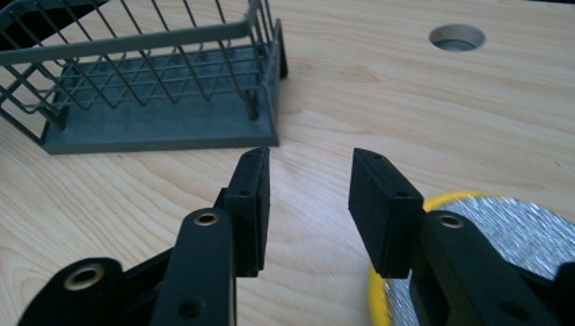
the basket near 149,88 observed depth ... 27 centimetres
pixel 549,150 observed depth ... 20 centimetres
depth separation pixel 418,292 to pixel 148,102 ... 20 centimetres
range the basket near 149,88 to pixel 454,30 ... 31 centimetres
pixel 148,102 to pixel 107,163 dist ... 7 centimetres
